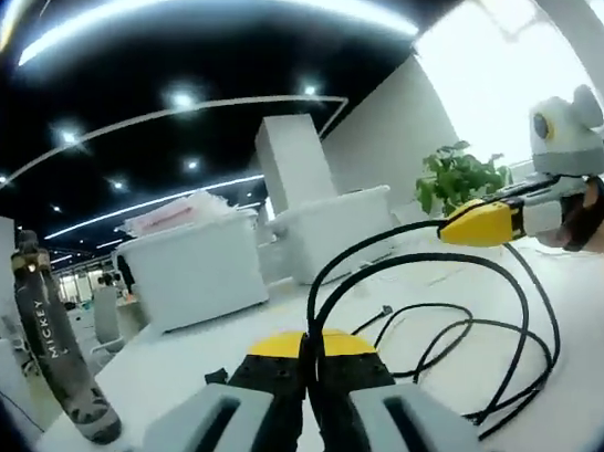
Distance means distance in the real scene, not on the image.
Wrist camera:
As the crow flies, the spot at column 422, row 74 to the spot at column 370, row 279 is 2.8 m.
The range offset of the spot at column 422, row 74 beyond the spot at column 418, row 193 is 1.3 m.
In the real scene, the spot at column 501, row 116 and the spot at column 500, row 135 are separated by 0.2 m, point to point.
